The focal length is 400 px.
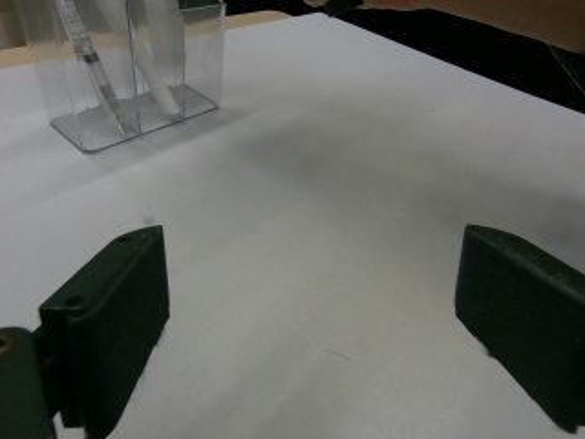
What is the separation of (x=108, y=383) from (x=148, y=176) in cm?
21.8

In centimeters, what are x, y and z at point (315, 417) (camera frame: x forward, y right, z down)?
(16.6, 1.0, 8.3)

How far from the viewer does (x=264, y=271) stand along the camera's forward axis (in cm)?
22.0

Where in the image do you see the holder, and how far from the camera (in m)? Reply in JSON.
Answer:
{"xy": [132, 74], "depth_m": 0.262}

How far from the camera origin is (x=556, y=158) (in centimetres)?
37.8

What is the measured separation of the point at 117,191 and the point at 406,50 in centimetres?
45.9

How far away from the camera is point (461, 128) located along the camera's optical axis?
0.39 meters

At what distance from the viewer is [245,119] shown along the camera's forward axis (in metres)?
0.34

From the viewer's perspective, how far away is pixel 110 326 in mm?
66

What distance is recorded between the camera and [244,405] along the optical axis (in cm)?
16.5

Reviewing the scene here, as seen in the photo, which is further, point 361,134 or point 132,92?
point 361,134

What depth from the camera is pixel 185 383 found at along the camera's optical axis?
167mm

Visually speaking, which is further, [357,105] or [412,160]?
[357,105]

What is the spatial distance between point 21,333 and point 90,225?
180 millimetres

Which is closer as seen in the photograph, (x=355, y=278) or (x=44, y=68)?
(x=355, y=278)

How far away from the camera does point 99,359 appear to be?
63 millimetres

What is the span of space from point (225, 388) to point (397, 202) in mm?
180

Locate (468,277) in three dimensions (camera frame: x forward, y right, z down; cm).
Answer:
(9.5, 4.2, 1.4)
